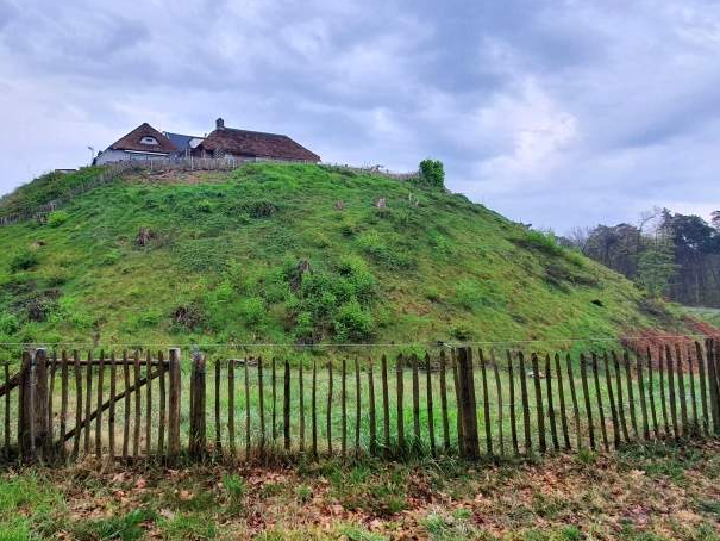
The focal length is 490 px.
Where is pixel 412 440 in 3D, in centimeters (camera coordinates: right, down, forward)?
(57, 203, 604)

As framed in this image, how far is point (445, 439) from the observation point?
596 centimetres

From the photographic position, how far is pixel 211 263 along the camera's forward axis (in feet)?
59.3

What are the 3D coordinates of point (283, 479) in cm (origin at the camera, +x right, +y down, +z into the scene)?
(-86, 226, 525)

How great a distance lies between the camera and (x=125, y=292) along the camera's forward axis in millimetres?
16073

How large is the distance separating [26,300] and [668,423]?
1778 cm

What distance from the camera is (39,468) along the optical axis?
16.4 ft

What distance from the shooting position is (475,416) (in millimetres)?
6179

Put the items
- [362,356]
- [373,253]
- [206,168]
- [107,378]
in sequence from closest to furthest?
[107,378] → [362,356] → [373,253] → [206,168]

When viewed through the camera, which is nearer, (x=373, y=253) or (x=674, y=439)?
(x=674, y=439)

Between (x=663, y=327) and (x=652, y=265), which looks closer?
(x=663, y=327)

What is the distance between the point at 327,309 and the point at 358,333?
139 centimetres

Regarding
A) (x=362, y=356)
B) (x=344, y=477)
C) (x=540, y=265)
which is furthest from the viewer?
(x=540, y=265)

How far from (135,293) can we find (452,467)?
1362cm

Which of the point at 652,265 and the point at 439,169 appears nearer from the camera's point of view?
the point at 439,169

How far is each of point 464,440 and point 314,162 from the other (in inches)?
1258

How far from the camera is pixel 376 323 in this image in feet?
52.4

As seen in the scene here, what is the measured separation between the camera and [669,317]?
78.2 ft

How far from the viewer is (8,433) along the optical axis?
506cm

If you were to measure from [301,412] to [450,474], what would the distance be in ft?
5.80

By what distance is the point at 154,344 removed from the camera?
13.4m

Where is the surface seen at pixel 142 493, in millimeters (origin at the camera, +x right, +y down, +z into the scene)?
(-2218, 2258, 4684)

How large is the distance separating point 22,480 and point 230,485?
219 centimetres
